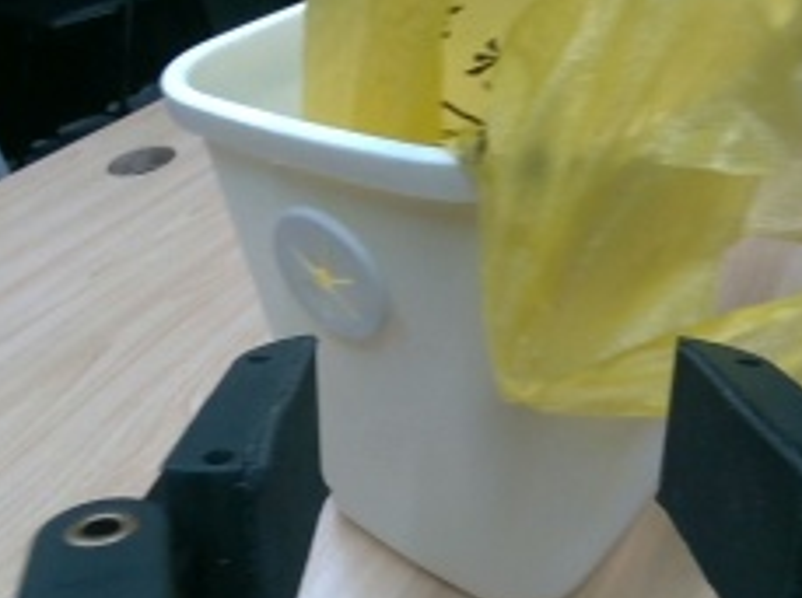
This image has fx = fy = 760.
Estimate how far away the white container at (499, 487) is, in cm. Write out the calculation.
Real span ≈ 17.7 cm
Edges: (186, 57), (583, 577)
Span in the image = √((583 − 186)² + (577 − 57)²) = 654 px
Depth = focal length × real span / span in the image = 760 × 17.7 / 654 = 20.6 cm
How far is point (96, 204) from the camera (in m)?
0.49
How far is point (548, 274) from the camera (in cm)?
13.9
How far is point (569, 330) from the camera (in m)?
0.15
